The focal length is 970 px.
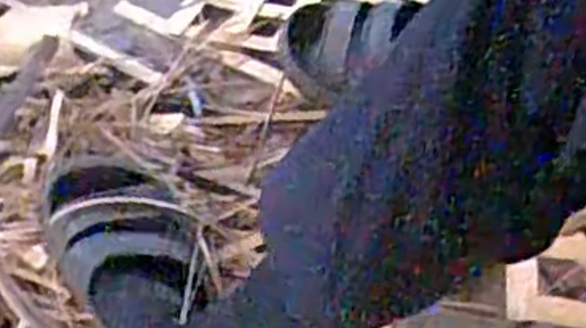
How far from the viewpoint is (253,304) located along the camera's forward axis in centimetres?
73.9

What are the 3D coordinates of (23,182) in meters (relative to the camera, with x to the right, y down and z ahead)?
(-0.229, 0.016, 0.809)

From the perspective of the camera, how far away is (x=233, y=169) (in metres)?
0.84

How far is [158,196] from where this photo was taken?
0.77 meters

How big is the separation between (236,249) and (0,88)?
0.29 m

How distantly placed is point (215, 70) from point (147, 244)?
0.844ft

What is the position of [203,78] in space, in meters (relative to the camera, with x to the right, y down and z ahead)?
(-0.086, -0.082, 0.927)

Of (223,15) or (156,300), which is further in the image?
(223,15)

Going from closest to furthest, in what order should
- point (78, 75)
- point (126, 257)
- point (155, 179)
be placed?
point (126, 257) → point (155, 179) → point (78, 75)

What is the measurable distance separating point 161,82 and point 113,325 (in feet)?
0.92

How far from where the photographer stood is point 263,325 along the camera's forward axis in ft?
2.41

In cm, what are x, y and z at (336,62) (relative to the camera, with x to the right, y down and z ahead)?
(4.1, -9.6, 92.7)

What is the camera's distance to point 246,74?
3.063 ft

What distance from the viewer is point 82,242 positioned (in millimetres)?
714

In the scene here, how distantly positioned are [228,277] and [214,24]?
32.1 cm

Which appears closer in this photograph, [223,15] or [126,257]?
[126,257]

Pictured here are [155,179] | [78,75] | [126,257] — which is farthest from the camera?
[78,75]

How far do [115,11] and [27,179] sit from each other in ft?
0.82

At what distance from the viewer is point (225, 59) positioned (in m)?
0.95

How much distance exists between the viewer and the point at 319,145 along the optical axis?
2.898 feet

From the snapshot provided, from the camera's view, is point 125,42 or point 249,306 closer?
point 249,306

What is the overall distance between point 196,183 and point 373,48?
0.23 metres

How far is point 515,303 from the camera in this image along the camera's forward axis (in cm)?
75.3
